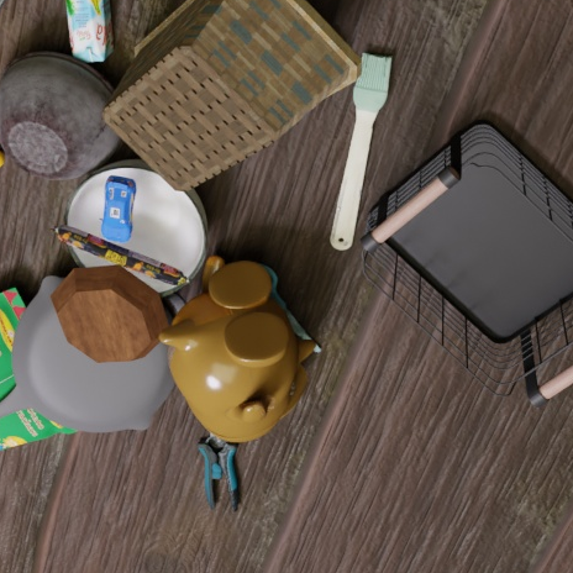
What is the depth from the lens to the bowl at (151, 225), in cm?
120.0
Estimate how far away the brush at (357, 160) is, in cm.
114.1
